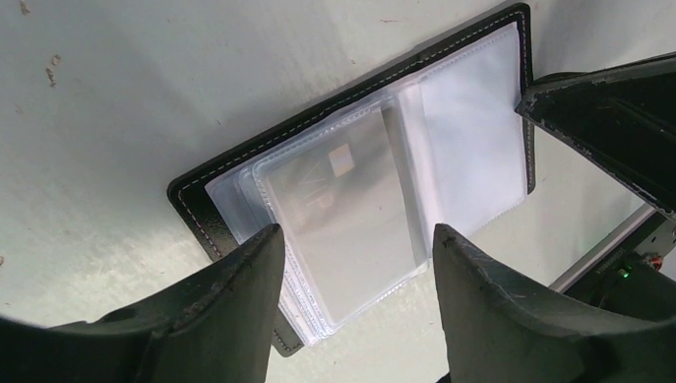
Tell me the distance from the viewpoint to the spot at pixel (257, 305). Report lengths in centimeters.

I'd estimate 11.1 cm.

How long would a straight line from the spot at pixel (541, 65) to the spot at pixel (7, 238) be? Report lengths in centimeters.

roughly 21.6 cm

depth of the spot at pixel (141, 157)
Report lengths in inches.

5.1 in or so.

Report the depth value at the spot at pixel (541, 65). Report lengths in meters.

I'd say 0.195 m.

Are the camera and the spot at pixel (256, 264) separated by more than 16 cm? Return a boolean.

False

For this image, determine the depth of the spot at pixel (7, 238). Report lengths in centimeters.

I'd estimate 12.3 cm.

